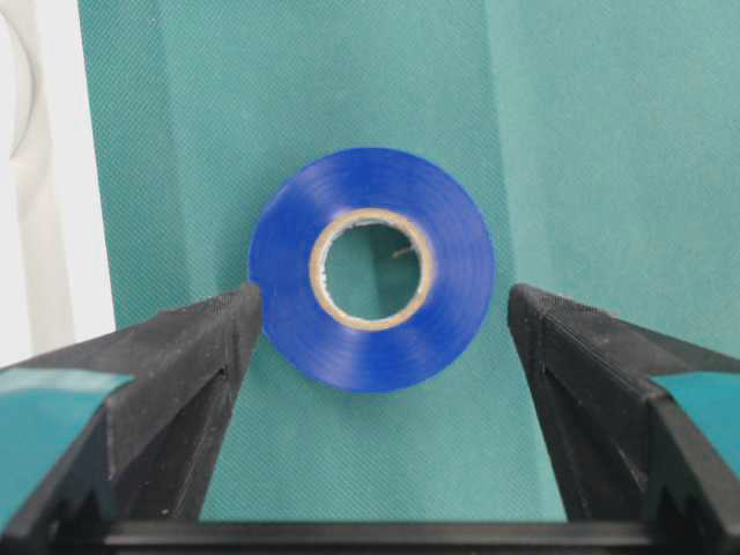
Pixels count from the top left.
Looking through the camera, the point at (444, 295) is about 0.22 metres away.
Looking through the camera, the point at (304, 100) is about 0.24 metres away.
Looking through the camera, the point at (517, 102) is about 0.24 metres away.
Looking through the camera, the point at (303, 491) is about 0.24 metres away.
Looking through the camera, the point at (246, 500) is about 0.24 metres away.
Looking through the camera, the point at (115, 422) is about 0.10 metres away.
